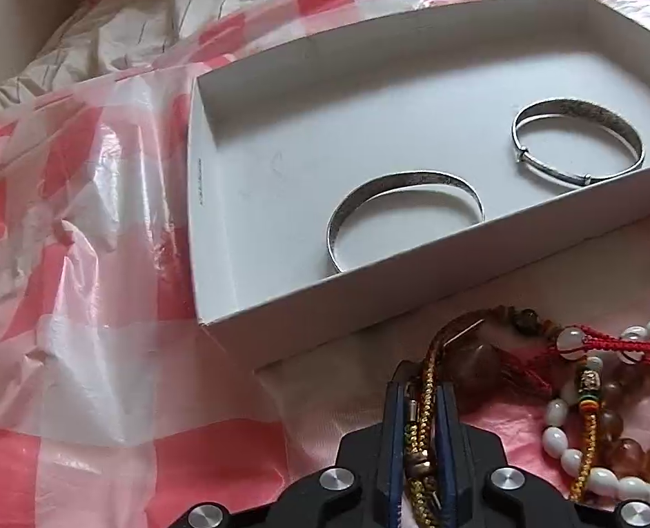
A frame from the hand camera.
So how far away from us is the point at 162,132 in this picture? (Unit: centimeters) about 25.4 cm
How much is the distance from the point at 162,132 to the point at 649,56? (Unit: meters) about 0.325 m
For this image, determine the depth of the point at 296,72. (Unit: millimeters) about 247 mm
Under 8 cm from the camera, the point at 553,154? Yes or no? no
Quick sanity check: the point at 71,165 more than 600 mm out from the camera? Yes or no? no
